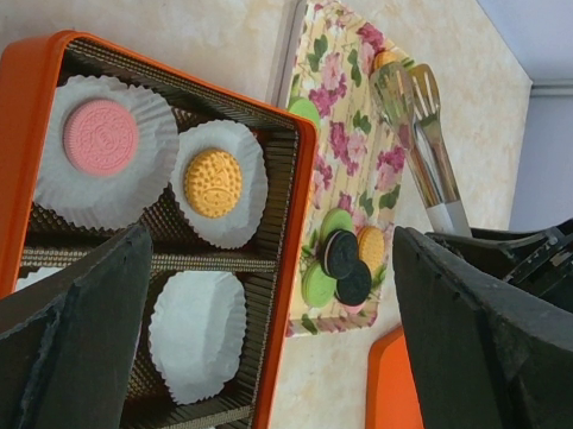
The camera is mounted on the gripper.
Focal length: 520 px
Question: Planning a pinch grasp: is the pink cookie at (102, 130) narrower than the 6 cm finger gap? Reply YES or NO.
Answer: YES

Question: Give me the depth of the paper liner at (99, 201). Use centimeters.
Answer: 30.1 cm

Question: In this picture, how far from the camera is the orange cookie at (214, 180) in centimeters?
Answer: 35.8 cm

